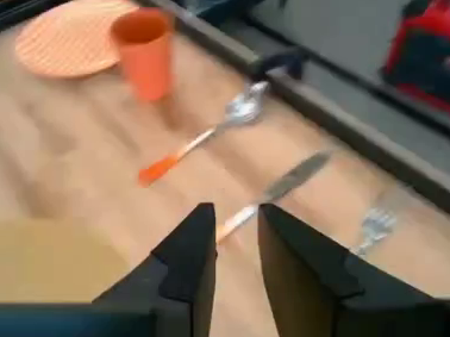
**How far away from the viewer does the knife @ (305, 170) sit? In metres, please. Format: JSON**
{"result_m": 0.454}

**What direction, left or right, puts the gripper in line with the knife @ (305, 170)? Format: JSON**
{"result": "right"}

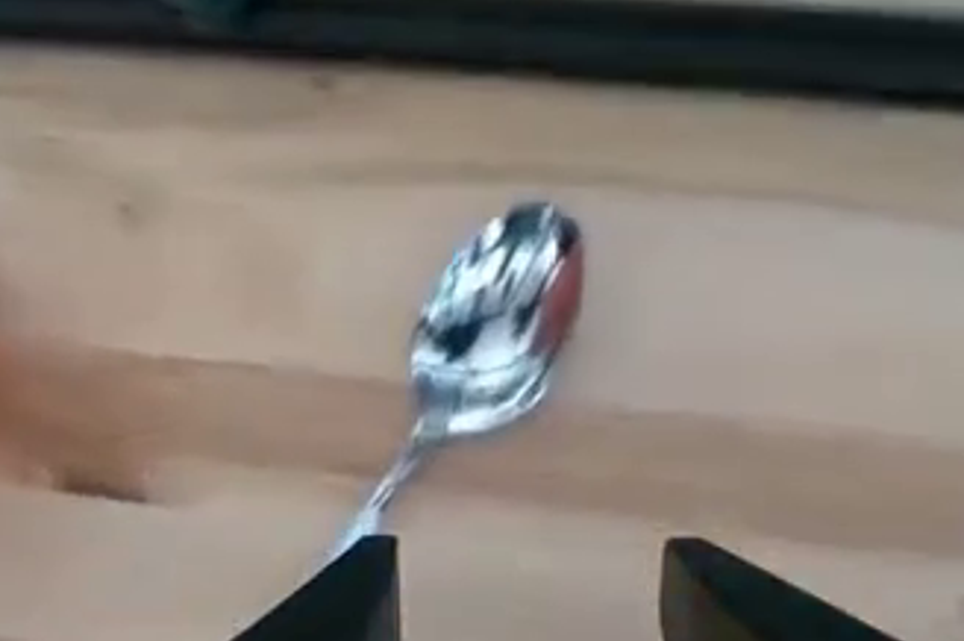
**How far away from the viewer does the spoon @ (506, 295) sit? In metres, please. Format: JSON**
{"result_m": 0.269}

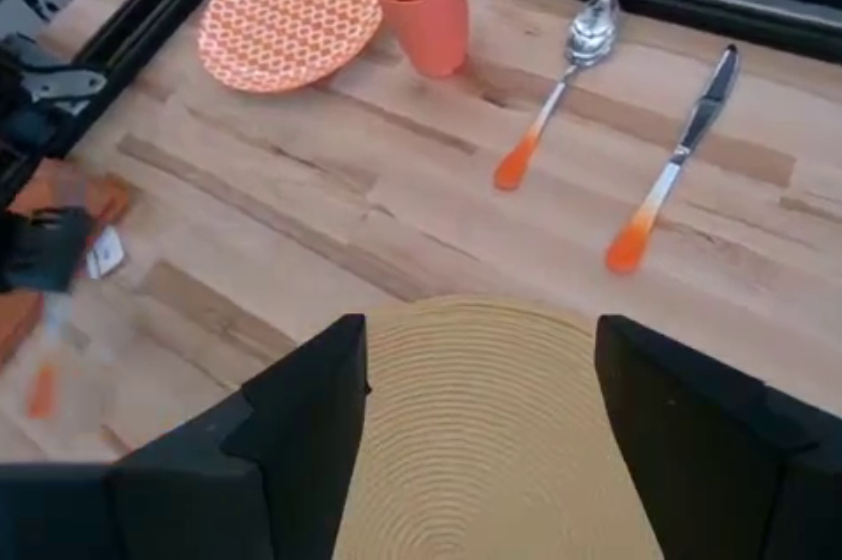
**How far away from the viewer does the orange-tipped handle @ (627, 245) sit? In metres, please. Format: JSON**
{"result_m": 0.432}

